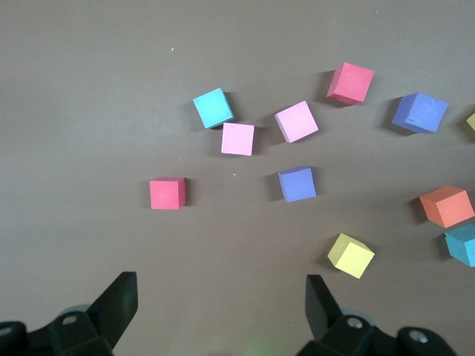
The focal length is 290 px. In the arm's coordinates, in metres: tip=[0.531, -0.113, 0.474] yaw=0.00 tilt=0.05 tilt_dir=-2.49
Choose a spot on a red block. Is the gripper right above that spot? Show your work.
Red block: at (167, 190)
Going straight down, the gripper lands at: (244, 183)
Error right in the picture ≈ -0.154 m
Error up in the picture ≈ -0.005 m
Picture right, in the arm's axes = (cos(yaw), sin(yaw)) = (cos(0.00), sin(0.00)) = (1.000, 0.000)
Picture up, in the arm's axes = (-sin(yaw), cos(yaw)) = (0.000, 1.000)
Move = error right × picture right + error up × picture up = -0.154 × (1.000, 0.000) + (-0.005) × (0.000, 1.000) = (-0.154, -0.005) m
Target = tip + move = (0.531, -0.113) + (-0.154, -0.005) = (0.377, -0.118) m
Length of the move = √((-0.154)² + (-0.005)²) = 0.154 m
Lined up (within 0.02 m)? 0.154 ≥ 0.02, so no
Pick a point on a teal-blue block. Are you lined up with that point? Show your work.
Teal-blue block: at (211, 105)
Going straight down, the gripper lands at: (244, 183)
Error right in the picture ≈ -0.057 m
Error up in the picture ≈ 0.162 m
Picture right, in the arm's axes = (cos(yaw), sin(yaw)) = (cos(0.00), sin(0.00)) = (1.000, 0.000)
Picture up, in the arm's axes = (-sin(yaw), cos(yaw)) = (0.000, 1.000)
Move = error right × picture right + error up × picture up = -0.057 × (1.000, 0.000) + 0.162 × (0.000, 1.000) = (-0.057, 0.162) m
Target = tip + move = (0.531, -0.113) + (-0.057, 0.162) = (0.474, 0.049) m
Length of the move = √((-0.057)² + 0.162²) = 0.172 m
Lined up (within 0.02 m)? 0.172 ≥ 0.02, so no
